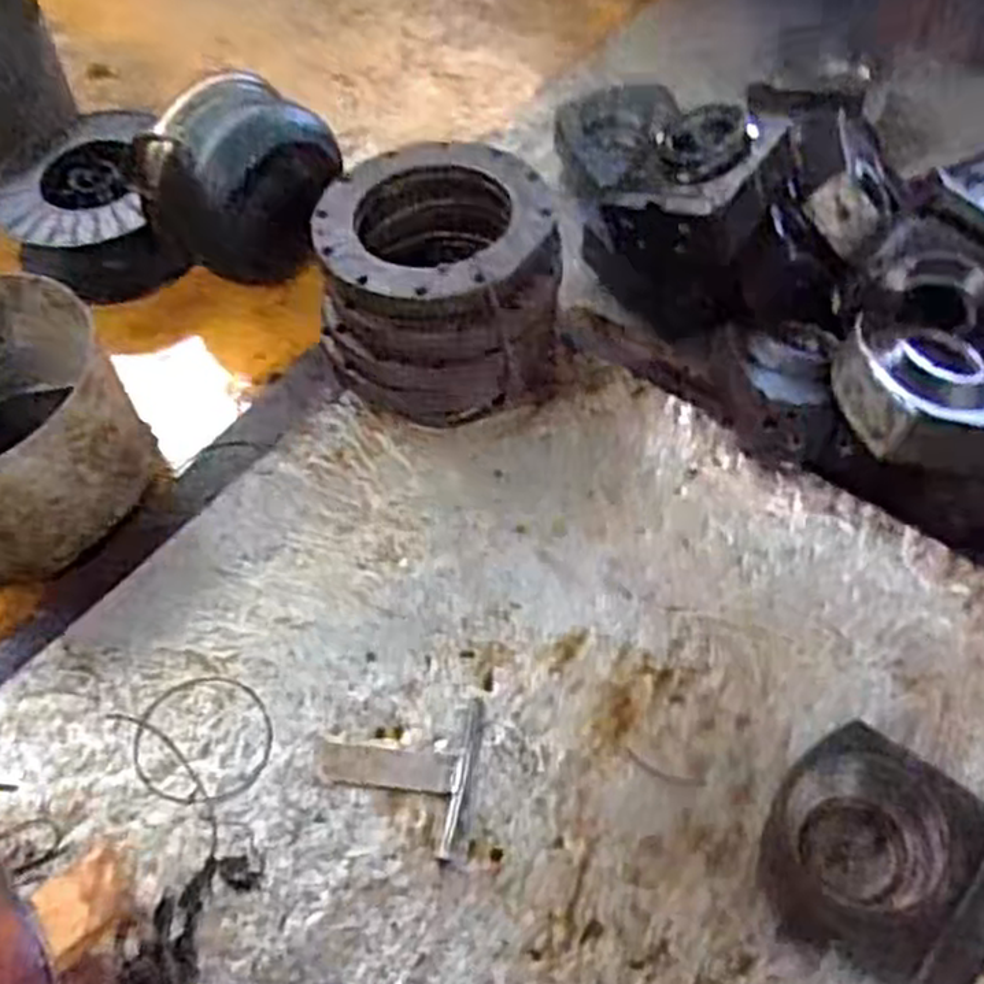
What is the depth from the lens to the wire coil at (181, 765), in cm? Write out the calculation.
Opposite edges: (141, 711), (214, 855)
True span parallel to the image plane ≈ 14.5 cm
Apparent span = √((214 - 141)² + (855 - 711)²) = 161 px
Focal length ≈ 1010 px
Distance = focal length × true span / apparent span = 1010 × 14.5 / 161 = 91.0 cm
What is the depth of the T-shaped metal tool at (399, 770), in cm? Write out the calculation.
Opposite edges: (315, 756), (478, 756)
True span parallel to the image plane ≈ 14.6 cm
Apparent span = 478 - 315 = 163 px
Distance = focal length × true span / apparent span = 1010 × 14.6 / 163 = 90.5 cm
